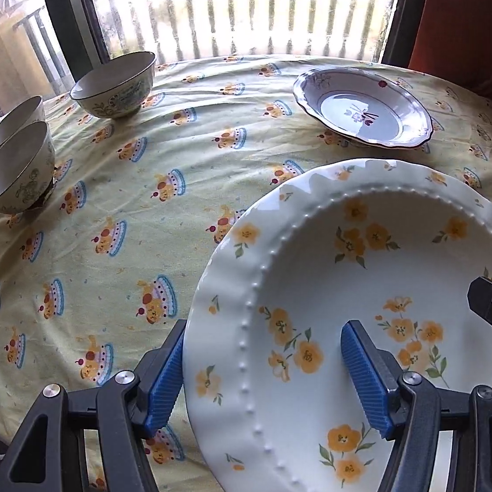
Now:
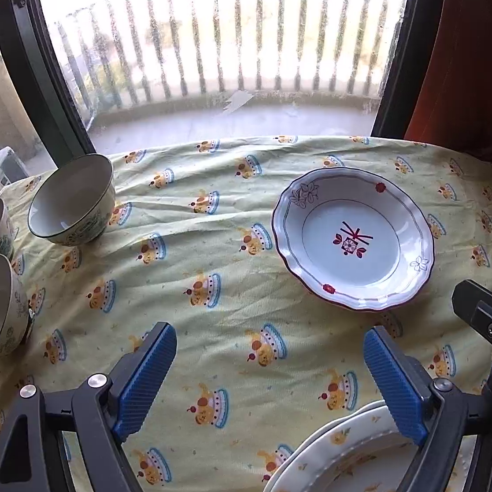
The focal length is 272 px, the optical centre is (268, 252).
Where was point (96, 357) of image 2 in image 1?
[118, 197]
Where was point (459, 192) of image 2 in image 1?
[455, 108]
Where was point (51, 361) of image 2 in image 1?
[67, 211]
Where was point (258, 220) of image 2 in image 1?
[279, 98]
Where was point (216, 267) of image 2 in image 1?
[242, 124]
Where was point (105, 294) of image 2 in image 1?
[135, 148]
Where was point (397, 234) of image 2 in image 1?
[399, 116]
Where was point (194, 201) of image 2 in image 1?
[222, 88]
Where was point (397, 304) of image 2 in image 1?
[401, 146]
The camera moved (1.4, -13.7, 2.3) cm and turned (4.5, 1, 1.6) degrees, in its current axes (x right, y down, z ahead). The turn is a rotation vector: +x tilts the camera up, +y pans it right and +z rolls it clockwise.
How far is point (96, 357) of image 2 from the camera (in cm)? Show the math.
Same point in image 1: (118, 197)
Lens distortion: too large to triangulate
Depth by eye ≈ 21.6 cm
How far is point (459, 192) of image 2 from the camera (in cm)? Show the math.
Same point in image 1: (455, 108)
Lens distortion: too large to triangulate
Depth by eye ≈ 33.3 cm
